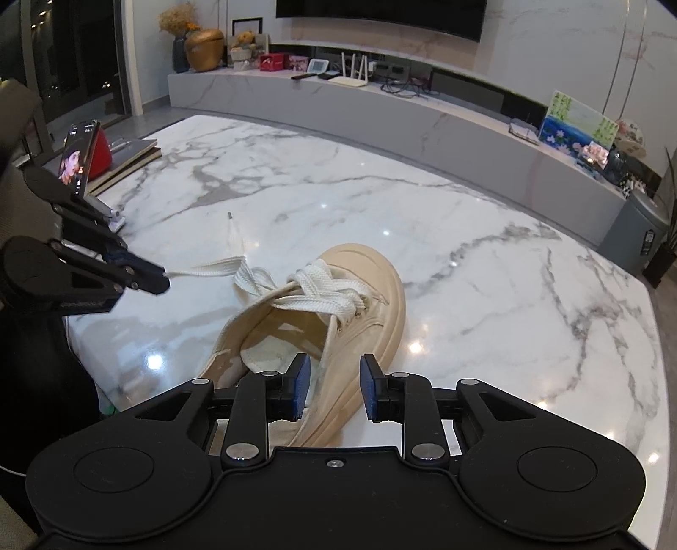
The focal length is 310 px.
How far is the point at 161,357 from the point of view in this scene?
262mm

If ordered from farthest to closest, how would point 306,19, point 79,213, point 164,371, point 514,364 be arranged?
point 306,19 → point 514,364 → point 164,371 → point 79,213

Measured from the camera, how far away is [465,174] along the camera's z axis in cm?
139.9

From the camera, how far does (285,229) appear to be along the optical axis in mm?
400

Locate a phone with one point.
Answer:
[78, 157]

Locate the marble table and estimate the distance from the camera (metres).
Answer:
(508, 271), 0.381 metres

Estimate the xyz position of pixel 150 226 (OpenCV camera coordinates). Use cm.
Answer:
(-26.4, -8.3, 39.1)

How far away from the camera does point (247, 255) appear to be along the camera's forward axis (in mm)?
362

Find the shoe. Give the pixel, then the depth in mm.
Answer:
(339, 305), 200 mm

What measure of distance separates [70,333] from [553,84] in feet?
6.152

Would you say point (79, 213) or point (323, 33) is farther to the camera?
point (323, 33)

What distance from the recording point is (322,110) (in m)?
1.565

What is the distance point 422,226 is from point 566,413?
305mm

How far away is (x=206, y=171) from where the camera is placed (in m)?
0.501

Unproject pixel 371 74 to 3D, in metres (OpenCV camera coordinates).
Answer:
(0.198, -1.176, 1.487)

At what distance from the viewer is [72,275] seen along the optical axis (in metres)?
0.134

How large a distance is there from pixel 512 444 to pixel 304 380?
0.263ft

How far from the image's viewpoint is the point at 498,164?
1.268 m

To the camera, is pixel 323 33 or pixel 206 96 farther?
pixel 206 96

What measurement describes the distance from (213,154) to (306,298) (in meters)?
0.490
